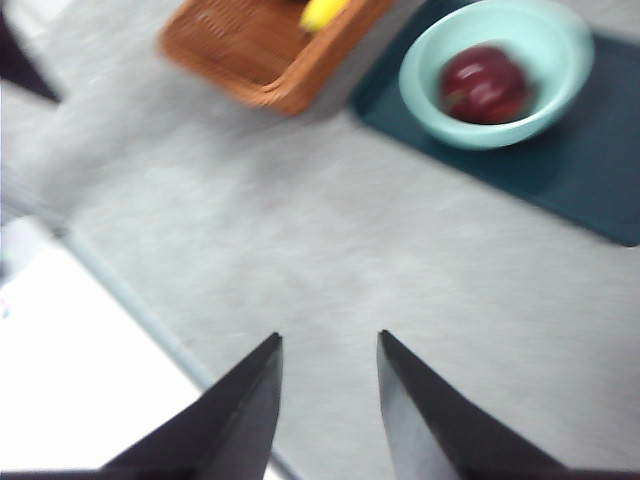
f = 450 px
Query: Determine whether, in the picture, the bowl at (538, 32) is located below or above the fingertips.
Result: above
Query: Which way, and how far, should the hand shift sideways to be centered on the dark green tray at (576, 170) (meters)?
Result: right: 0.179 m
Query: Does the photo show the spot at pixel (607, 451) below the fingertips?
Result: yes
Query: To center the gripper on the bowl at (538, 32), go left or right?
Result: right
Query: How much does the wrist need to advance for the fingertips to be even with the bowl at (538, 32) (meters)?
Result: 0.265 m
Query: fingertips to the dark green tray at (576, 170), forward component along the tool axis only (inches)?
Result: 8.6 in
